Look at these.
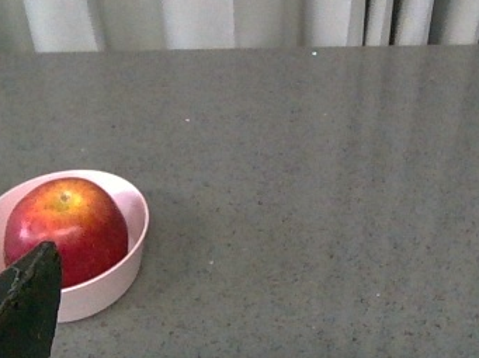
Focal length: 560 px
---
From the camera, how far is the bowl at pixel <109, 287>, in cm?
37.4
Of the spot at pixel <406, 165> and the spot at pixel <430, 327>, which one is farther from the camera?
spot at pixel <406, 165>
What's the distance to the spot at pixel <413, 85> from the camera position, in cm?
63.5
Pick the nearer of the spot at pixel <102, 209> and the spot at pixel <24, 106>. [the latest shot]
spot at pixel <102, 209>
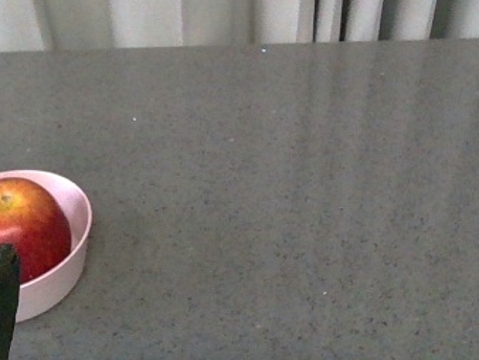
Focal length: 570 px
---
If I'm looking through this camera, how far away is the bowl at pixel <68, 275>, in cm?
36.9
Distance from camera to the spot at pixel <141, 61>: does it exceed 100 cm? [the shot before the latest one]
no
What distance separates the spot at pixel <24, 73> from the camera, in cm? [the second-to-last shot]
66.5
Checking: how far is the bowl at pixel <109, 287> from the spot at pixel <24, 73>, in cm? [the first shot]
39.3
